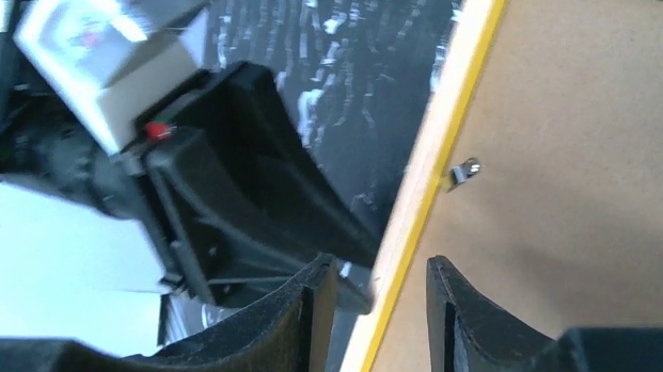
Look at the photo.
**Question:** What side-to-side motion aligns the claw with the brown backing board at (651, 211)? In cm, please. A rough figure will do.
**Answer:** That's 9 cm right.

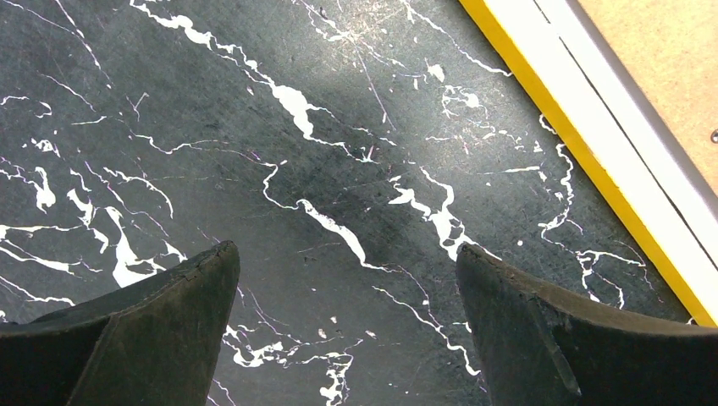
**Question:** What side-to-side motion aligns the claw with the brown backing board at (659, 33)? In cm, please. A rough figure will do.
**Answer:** That's 14 cm right.

